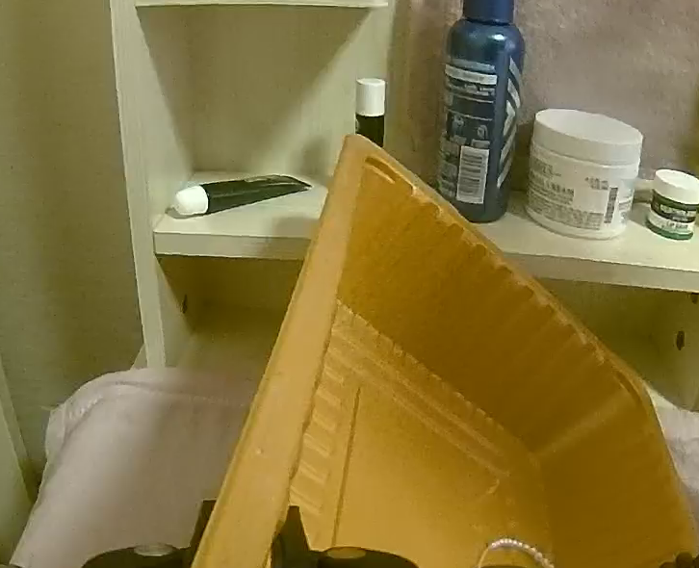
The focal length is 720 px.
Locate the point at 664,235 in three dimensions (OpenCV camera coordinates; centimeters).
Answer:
(18.9, -3.2, 40.1)

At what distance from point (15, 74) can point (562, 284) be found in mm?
382

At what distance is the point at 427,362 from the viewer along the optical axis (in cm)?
35.5

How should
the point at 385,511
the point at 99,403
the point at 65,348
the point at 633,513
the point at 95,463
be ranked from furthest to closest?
the point at 65,348 > the point at 99,403 > the point at 95,463 > the point at 633,513 > the point at 385,511

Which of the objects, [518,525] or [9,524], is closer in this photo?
[518,525]

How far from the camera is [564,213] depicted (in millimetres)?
385

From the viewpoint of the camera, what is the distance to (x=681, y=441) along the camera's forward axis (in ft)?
1.260

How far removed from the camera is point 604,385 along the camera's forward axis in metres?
0.364

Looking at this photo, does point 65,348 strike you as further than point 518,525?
Yes

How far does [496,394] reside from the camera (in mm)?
365

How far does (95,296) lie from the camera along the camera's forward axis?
497 mm

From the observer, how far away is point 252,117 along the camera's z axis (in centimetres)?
43.5

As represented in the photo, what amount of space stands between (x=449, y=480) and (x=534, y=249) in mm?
140

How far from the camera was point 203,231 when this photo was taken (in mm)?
373

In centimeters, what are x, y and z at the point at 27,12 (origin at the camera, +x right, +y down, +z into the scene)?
(-19.5, -17.5, 39.7)

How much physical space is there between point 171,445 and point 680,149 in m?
0.353

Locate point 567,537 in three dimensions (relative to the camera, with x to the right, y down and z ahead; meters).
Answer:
(0.109, 0.120, 0.325)

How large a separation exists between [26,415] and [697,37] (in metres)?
0.566

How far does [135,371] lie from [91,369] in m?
0.131

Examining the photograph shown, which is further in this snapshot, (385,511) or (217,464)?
(217,464)

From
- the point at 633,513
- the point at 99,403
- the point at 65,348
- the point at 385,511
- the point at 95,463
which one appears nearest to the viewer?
the point at 385,511

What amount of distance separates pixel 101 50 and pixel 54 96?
0.045 m

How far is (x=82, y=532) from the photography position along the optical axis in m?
0.307
